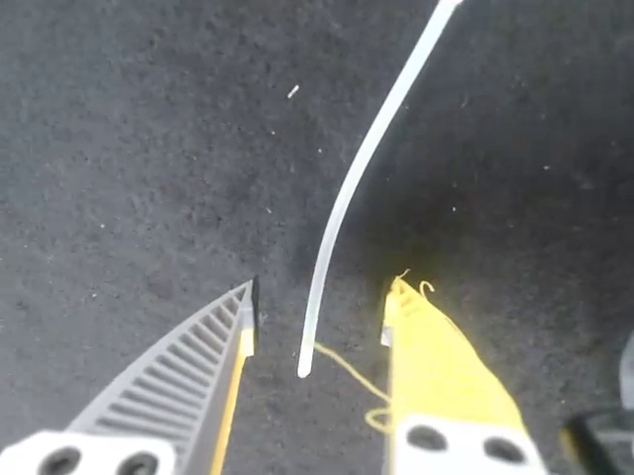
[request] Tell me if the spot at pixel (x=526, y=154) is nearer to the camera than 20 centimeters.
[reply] Yes
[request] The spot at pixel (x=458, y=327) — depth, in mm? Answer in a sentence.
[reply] Relative to the camera, the spot at pixel (x=458, y=327) sits at a depth of 122 millimeters.
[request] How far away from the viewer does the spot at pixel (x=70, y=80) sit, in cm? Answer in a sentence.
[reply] From the lens, the spot at pixel (x=70, y=80) is about 12.8 centimeters away.
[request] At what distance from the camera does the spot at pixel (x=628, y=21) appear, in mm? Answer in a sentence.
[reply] The camera sees the spot at pixel (x=628, y=21) at a depth of 90 millimeters.
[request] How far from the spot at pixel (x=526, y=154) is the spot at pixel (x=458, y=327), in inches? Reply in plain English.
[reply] Straight-line distance, the spot at pixel (x=458, y=327) to the spot at pixel (x=526, y=154): 1.9 inches.
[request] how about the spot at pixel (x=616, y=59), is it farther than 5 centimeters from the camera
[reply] Yes
